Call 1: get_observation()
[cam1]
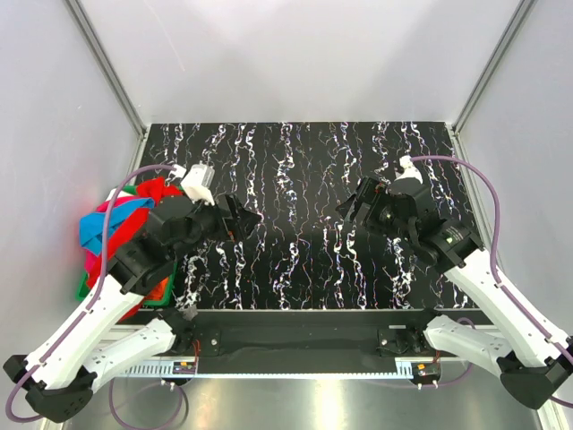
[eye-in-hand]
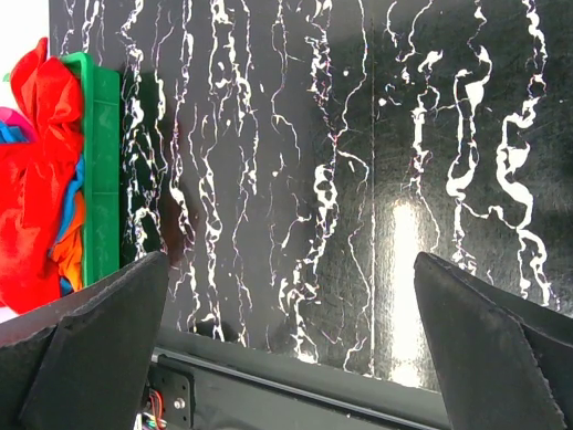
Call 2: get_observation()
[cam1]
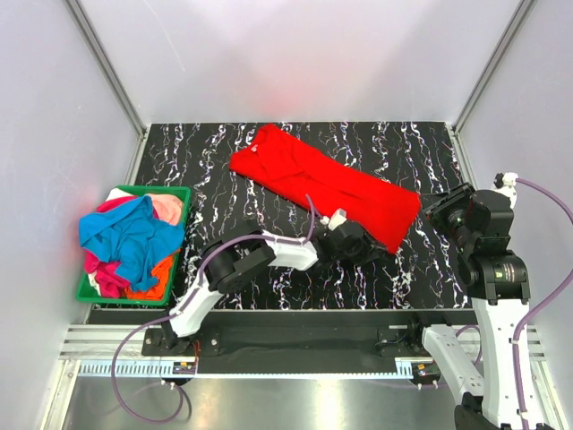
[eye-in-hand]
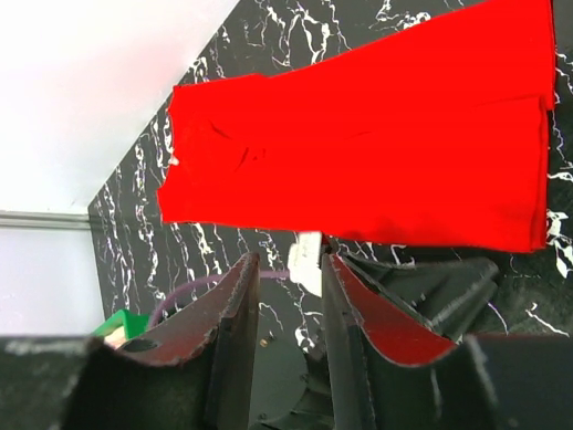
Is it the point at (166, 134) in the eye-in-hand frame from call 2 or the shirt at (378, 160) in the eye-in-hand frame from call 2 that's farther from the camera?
The point at (166, 134) in the eye-in-hand frame from call 2
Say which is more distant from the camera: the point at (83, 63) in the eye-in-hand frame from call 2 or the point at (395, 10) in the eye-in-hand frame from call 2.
The point at (83, 63) in the eye-in-hand frame from call 2
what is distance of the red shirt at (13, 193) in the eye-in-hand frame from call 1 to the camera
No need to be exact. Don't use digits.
Twenty-one inches
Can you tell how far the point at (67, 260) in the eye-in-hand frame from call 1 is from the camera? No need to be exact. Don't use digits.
Twenty-two inches
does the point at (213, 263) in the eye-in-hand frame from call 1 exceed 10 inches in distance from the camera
Yep
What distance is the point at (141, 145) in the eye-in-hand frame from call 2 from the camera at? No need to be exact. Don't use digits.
Thirty-four inches
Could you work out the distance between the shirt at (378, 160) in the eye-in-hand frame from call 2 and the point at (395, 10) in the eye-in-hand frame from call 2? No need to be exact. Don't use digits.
Seven inches
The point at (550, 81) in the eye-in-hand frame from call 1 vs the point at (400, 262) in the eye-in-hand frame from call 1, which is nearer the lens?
The point at (550, 81) in the eye-in-hand frame from call 1
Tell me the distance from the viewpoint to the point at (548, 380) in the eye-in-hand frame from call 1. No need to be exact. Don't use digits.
Three inches
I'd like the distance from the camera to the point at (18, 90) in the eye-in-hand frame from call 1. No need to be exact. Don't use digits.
Twenty-three inches
